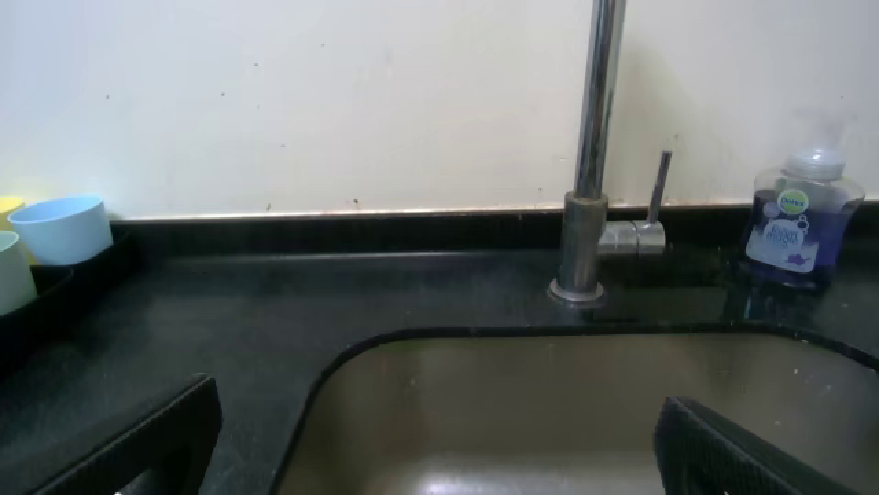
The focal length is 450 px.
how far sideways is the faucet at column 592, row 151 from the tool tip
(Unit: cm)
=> 12.1 to the right
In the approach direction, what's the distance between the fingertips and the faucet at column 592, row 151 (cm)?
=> 29.3
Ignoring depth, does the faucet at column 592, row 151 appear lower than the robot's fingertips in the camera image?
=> no
